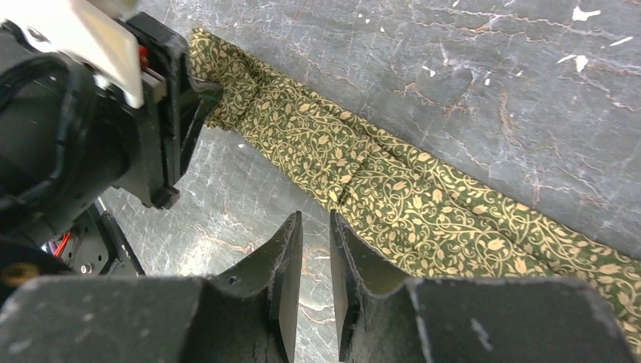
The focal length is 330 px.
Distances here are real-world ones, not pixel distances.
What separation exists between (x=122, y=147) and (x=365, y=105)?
0.14m

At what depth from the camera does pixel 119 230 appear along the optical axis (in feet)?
1.09

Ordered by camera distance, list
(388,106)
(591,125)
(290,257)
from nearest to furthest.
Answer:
(290,257), (591,125), (388,106)

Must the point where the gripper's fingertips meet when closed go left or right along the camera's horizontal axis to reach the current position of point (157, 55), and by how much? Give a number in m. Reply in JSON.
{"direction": "left", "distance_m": 0.059}

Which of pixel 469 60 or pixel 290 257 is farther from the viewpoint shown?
pixel 469 60

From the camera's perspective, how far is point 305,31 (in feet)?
0.80

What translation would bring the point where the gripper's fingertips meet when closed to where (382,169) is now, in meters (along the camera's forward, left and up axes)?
(0.049, -0.040, 0.025)

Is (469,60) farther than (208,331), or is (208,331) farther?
(469,60)

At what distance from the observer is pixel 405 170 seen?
19.4cm

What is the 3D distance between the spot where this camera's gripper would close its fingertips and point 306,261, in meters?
0.09

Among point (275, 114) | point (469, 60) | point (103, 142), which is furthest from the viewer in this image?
point (275, 114)

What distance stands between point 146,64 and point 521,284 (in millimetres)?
136

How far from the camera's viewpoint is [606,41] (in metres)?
0.16

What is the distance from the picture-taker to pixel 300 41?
0.24 m

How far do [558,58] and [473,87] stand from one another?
42mm

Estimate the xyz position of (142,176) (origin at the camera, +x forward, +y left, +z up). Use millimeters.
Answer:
(149, 81, 3)

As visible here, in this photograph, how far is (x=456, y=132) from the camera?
0.19 metres

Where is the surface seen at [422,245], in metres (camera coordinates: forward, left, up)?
(0.186, -0.059, -0.036)

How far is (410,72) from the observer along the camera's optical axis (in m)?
0.20

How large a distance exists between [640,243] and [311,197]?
174 mm

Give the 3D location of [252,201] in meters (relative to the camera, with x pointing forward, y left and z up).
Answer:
(0.254, 0.051, -0.015)

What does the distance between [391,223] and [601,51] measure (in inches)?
5.35

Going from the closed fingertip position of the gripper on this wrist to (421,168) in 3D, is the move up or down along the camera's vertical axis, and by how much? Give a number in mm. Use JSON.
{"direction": "up", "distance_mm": 25}

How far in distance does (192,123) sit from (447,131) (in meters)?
0.15

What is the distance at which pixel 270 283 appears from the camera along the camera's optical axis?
0.07 m

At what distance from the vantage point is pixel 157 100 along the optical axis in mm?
122

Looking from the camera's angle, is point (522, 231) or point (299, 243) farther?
point (522, 231)
